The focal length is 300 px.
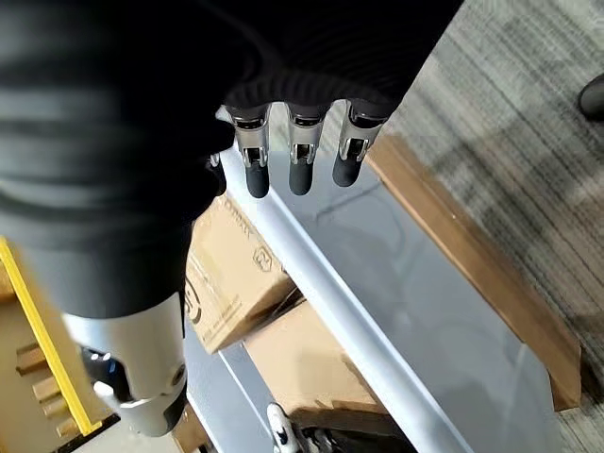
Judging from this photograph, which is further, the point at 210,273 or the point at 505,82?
the point at 505,82

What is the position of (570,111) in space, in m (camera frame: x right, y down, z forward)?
(0.409, -0.187, 0.425)

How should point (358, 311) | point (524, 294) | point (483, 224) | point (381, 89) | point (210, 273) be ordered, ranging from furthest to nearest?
point (483, 224), point (524, 294), point (210, 273), point (358, 311), point (381, 89)

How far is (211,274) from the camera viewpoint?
37.1 cm

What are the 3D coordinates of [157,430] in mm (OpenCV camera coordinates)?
(-38, 55, 86)

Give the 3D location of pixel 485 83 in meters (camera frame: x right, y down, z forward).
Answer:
(0.315, -0.252, 0.474)

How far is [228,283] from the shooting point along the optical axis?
1.152 ft

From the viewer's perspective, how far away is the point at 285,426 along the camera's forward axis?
403mm

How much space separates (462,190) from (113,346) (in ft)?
1.958

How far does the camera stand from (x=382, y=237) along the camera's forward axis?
1.119 feet

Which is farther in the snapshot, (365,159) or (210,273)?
(365,159)

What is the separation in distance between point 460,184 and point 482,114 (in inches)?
4.57

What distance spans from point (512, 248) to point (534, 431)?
0.321 meters

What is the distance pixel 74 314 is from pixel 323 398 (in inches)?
14.20

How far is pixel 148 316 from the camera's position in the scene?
66 millimetres

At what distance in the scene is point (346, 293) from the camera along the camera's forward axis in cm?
21.3

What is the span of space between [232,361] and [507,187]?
548mm

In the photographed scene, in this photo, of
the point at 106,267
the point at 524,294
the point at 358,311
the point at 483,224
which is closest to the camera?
the point at 106,267

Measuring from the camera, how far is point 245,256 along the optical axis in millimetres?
311

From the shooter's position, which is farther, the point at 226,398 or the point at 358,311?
the point at 226,398

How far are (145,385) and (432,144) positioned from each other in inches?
23.50

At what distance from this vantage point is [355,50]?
6.6cm

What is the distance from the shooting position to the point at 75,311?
61mm
